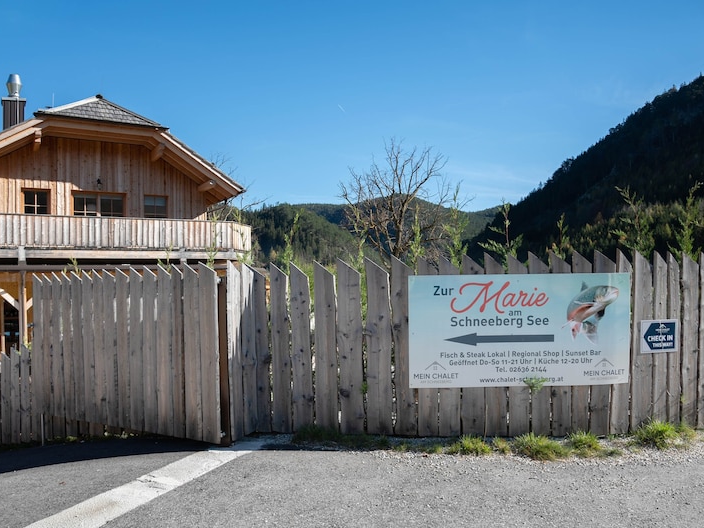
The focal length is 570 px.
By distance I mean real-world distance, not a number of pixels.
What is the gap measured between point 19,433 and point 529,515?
7679mm

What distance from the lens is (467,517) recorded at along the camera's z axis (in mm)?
3797

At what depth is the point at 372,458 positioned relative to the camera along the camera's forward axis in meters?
4.94

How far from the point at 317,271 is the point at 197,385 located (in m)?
1.60

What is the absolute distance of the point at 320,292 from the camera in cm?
559

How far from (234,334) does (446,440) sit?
7.32 ft

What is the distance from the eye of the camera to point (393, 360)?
5938 mm

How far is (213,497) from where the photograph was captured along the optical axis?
4121 millimetres

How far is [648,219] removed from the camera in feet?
26.0

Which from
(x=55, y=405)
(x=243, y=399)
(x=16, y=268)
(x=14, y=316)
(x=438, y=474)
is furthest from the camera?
(x=14, y=316)

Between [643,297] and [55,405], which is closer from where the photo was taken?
[643,297]

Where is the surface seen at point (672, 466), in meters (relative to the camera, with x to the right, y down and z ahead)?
(2.67, 1.69, 4.85)

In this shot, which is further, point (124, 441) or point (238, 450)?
point (124, 441)

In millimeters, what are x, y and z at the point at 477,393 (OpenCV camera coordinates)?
(1192, 1232, 5492)

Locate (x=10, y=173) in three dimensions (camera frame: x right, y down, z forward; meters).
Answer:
(-12.03, -3.19, 19.95)

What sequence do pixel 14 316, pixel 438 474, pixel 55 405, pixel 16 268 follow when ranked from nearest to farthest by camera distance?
pixel 438 474 < pixel 55 405 < pixel 16 268 < pixel 14 316

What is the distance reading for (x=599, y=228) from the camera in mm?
39803

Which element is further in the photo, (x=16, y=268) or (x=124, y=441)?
(x=16, y=268)

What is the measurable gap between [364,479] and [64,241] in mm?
17262

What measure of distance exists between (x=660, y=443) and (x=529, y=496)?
1916mm

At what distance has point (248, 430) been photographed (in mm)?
5594

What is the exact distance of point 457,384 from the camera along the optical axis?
18.0ft

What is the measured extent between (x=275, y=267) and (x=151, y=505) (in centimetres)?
241
